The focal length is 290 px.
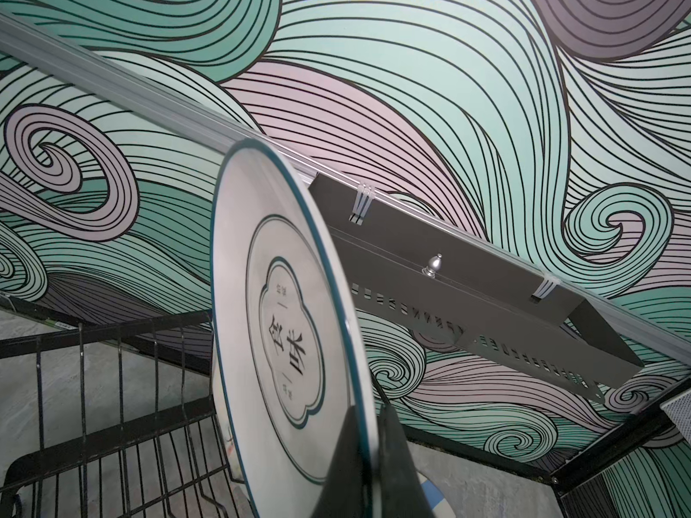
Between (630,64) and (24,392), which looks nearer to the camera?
(630,64)

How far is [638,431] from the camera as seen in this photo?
1.693 ft

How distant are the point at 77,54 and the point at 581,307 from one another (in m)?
0.67

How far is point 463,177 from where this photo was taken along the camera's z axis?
36.2 cm

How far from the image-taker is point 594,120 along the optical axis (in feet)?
1.02

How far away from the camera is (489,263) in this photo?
1.217ft

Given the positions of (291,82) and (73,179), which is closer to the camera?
(291,82)

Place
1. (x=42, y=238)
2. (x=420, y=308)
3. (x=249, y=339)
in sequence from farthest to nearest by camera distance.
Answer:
(x=42, y=238) → (x=420, y=308) → (x=249, y=339)

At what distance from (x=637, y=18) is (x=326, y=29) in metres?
0.32

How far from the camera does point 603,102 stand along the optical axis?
303mm

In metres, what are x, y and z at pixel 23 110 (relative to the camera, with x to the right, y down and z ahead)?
(-0.389, -0.169, 0.390)

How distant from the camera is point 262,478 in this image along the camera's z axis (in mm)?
178

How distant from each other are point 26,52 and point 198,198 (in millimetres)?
200

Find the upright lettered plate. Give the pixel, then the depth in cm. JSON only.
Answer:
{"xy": [286, 322], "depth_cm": 14.5}

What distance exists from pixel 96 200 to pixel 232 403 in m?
0.40

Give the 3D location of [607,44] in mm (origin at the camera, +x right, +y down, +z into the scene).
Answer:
(275, -212, 280)

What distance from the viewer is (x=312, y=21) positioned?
308 mm

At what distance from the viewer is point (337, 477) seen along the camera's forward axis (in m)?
0.07
